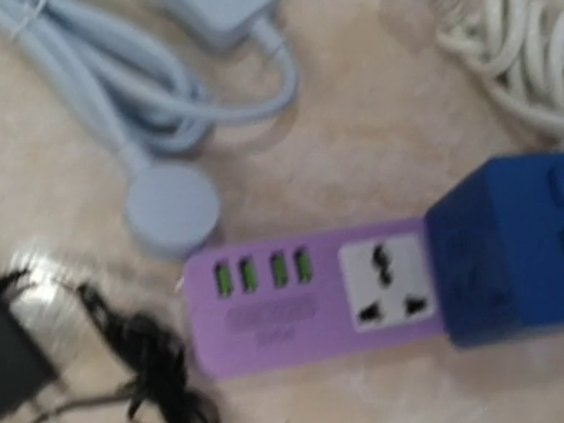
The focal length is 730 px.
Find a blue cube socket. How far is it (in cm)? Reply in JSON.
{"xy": [541, 249], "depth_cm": 22.8}
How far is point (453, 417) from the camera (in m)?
0.303
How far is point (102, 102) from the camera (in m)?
0.283
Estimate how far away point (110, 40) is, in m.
0.289
